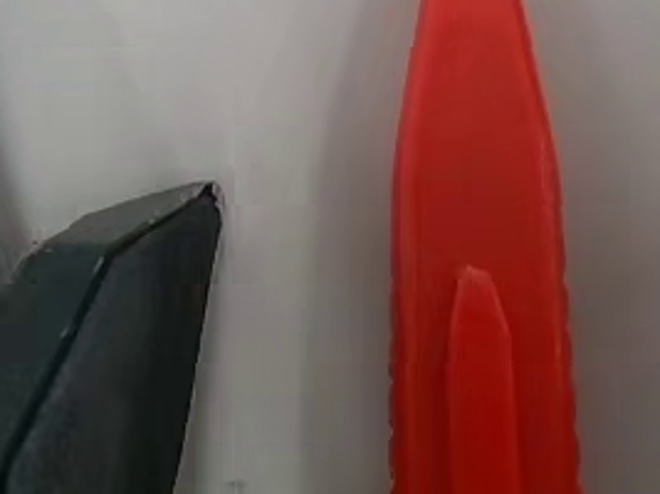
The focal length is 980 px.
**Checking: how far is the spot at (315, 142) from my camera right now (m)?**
0.107 meters

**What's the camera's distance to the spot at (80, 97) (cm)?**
11.1 centimeters

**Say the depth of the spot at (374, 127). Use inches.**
4.2 inches

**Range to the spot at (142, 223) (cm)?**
8.4 centimeters

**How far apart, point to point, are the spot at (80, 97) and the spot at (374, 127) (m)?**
0.032 meters

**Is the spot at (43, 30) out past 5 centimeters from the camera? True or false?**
True

